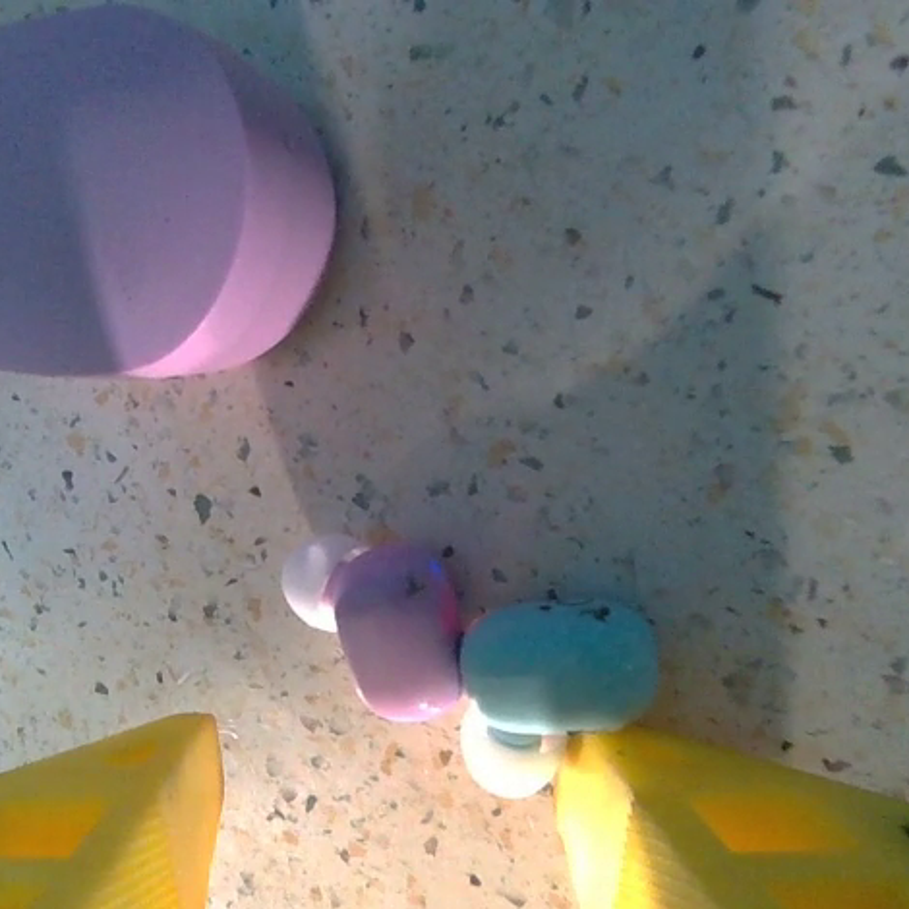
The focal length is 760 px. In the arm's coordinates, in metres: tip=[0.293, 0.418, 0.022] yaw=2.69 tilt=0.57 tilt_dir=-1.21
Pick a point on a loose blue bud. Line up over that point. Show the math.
Loose blue bud: pixel (557, 662)
Where the gripper would land: (422, 724)
Gap right in the image ~ 0.021 m
Gap up in the image ~ 0.015 m
Image right, in the arm's axes = (cos(yaw), sin(yaw)) = (cos(2.69), sin(2.69)) = (-0.900, 0.436)
Image up, in the arm's axes = (-sin(yaw), cos(yaw)) = (-0.436, -0.900)
Move = gap right * image right + gap up * image up = 0.021 * (-0.900, 0.436) + 0.015 * (-0.436, -0.900) = (-0.025, -0.004) m
Goal = tip + move = (0.293, 0.418) + (-0.025, -0.004) = (0.268, 0.414) m
Distance to move = sqrt((-0.025)**2 + (-0.004)**2) = 0.025 m
Lined up to begin with (within 0.02 m)? 0.025 >= 0.02, so no
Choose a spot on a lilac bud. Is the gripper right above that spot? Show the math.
Lilac bud: pixel (399, 629)
Where the gripper would land: (422, 724)
Gap right in the image ~ 0.003 m
Gap up in the image ~ 0.017 m
Image right, in the arm's axes = (cos(yaw), sin(yaw)) = (cos(2.69), sin(2.69)) = (-0.900, 0.436)
Image up, in the arm's axes = (-sin(yaw), cos(yaw)) = (-0.436, -0.900)
Move = gap right * image right + gap up * image up = 0.003 * (-0.900, 0.436) + 0.017 * (-0.436, -0.900) = (-0.010, -0.014) m
Goal = tip + move = (0.293, 0.418) + (-0.010, -0.014) = (0.283, 0.404) m
Distance to move = sqrt((-0.010)**2 + (-0.014)**2) = 0.017 m
Lined up (within 0.02 m)? 0.017 < 0.02, so yes
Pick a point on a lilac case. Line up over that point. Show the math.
Lilac case: pixel (99, 184)
Where the gripper would land: (422, 724)
Gap right in the image ~ -0.025 m
Gap up in the image ~ 0.067 m
Image right, in the arm's axes = (cos(yaw), sin(yaw)) = (cos(2.69), sin(2.69)) = (-0.900, 0.436)
Image up, in the arm's axes = (-sin(yaw), cos(yaw)) = (-0.436, -0.900)
Move = gap right * image right + gap up * image up = -0.025 * (-0.900, 0.436) + 0.067 * (-0.436, -0.900) = (-0.007, -0.071) m
Goal = tip + move = (0.293, 0.418) + (-0.007, -0.071) = (0.286, 0.347) m
Distance to move = sqrt((-0.007)**2 + (-0.071)**2) = 0.071 m
Lined up to begin with (within 0.02 m)? 0.071 >= 0.02, so no
